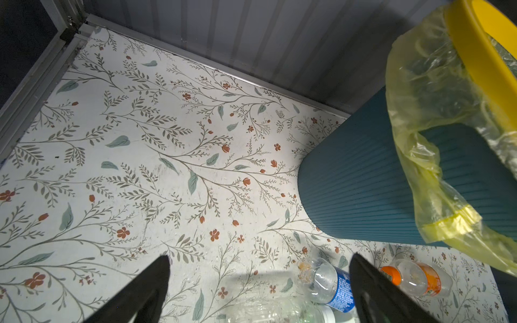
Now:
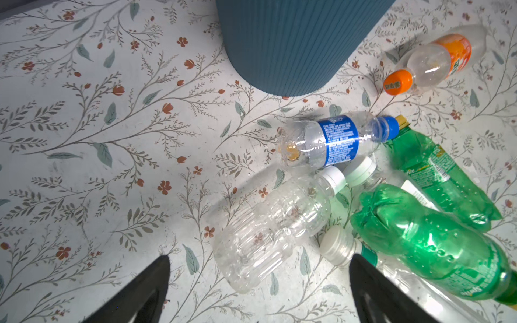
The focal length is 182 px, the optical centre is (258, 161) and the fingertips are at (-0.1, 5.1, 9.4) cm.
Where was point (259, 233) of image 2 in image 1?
[254, 322]
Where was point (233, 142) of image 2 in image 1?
[272, 235]
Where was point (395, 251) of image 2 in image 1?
out of view
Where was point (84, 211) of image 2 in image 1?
[156, 213]
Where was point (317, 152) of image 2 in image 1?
[328, 293]
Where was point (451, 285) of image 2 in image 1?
out of view
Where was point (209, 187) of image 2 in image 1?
[241, 257]
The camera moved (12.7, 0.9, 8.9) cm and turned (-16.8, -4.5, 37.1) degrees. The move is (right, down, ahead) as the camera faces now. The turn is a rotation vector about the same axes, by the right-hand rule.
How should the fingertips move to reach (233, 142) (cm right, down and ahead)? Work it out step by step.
In image 1: (272, 235)
Lens distortion: small
With the camera's turn undone = (272, 235) rotated by (16.8, 4.5, -37.1) degrees = (308, 156)
Parallax in x = 308 - 233 = 75 px
Pixels from centre = 308 - 258 = 50 px
Depth = (focal length * move right - pixels from centre * move ahead) / parallax = (182 * 12.7 - 50 * 8.9) / 75 = (2311.4 - 445) / 75 = 1866.4 / 75 = 24.9 cm
Right of the camera = (x - centre x) * depth / focal length = (233 - 258) * 24.9 / 182 = -3.4 cm
Down from the camera = (y - centre y) * depth / focal length = (142 - 161) * 24.9 / 182 = -2.6 cm
Offset = (right, down, depth) - fingertips = (-3.4, -2.6, 24.9) - (-0.1, 5.1, 9.4) = (-3.3, -7.7, 15.5) cm
Between the fingers? no
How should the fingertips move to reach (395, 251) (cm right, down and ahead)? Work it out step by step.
In image 1: out of view, so can't triangulate
Estimated depth: about 16.5 cm
Right of the camera: about 12.5 cm
Down from the camera: about 7.6 cm
Offset = (right, down, depth) - fingertips = (12.5, 7.6, 16.5) - (-0.1, 5.1, 9.4) = (12.6, 2.5, 7.1) cm
Between the fingers? no
